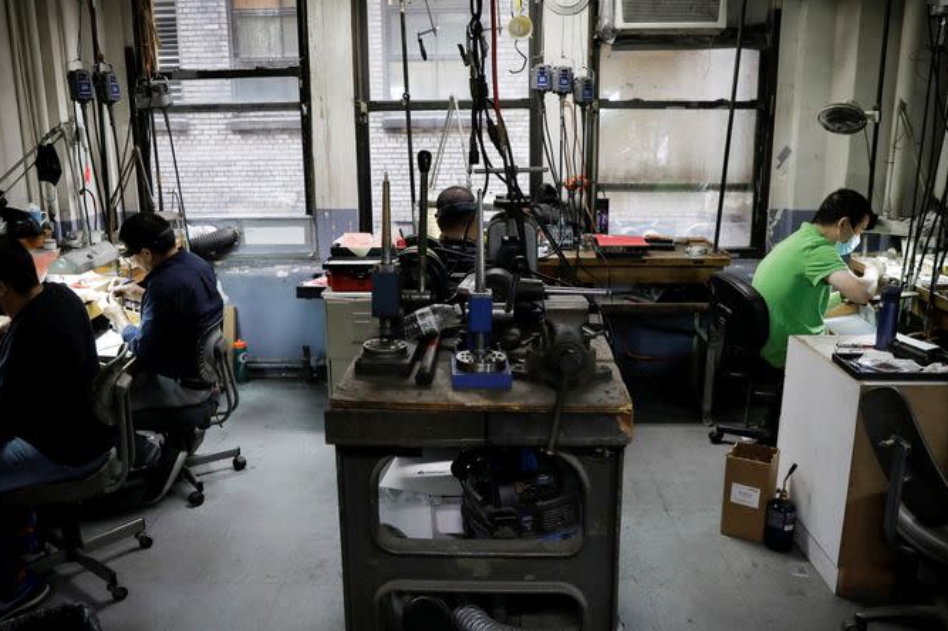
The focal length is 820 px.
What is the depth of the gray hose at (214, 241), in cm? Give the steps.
Edges: (190, 249), (240, 234)
Actual span ~ 29.8 cm
Apparent span = sqrt((240 - 190)**2 + (249 - 234)**2) = 52 px
Distance = focal length * actual span / apparent span = 820 * 29.8 / 52 = 469.9 cm
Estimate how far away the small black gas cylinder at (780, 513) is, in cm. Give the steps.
Edges: (793, 463), (786, 553)
Actual span ~ 31.2 cm
Apparent span = sqrt((793 - 786)**2 + (553 - 463)**2) = 90 px
Distance = focal length * actual span / apparent span = 820 * 31.2 / 90 = 284.3 cm
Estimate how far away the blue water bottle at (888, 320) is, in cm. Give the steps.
Edges: (892, 283), (883, 350)
Actual span ~ 21.7 cm
Apparent span = sqrt((892 - 883)**2 + (350 - 283)**2) = 68 px
Distance = focal length * actual span / apparent span = 820 * 21.7 / 68 = 261.7 cm
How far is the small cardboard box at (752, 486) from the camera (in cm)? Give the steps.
Edges: (752, 441), (744, 541)
Actual span ~ 35.7 cm
Apparent span = sqrt((752 - 744)**2 + (541 - 441)**2) = 100 px
Distance = focal length * actual span / apparent span = 820 * 35.7 / 100 = 292.7 cm
